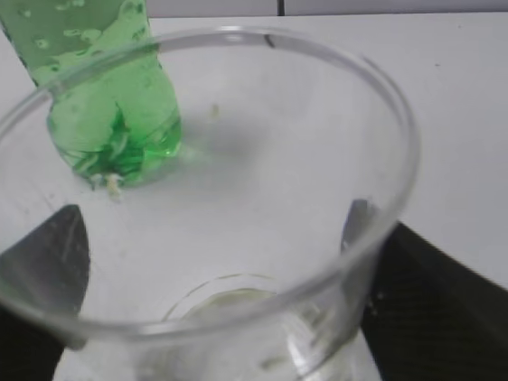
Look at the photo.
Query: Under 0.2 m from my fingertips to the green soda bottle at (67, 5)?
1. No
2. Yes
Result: 2
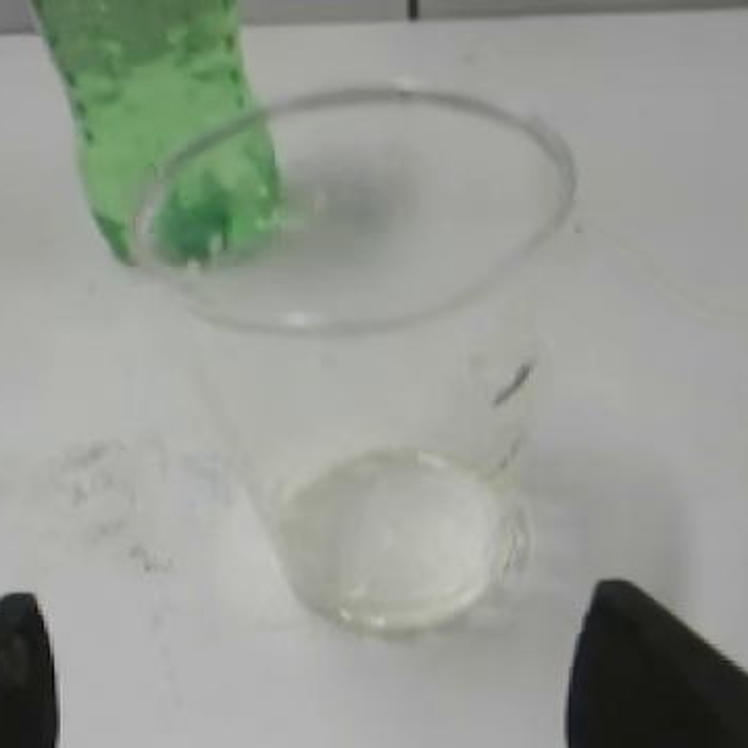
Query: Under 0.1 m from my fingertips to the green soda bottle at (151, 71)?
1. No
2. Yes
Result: 1
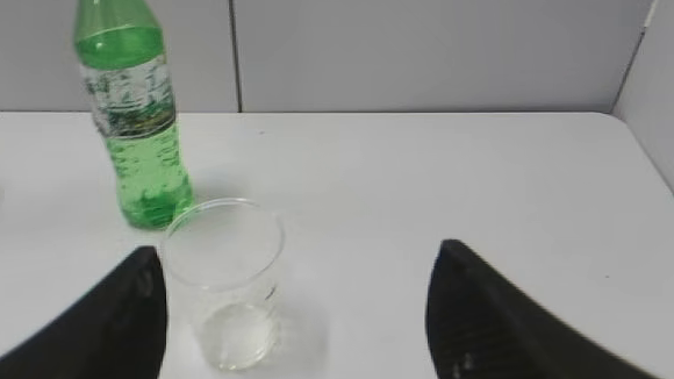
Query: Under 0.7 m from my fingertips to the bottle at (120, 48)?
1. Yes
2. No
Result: 1
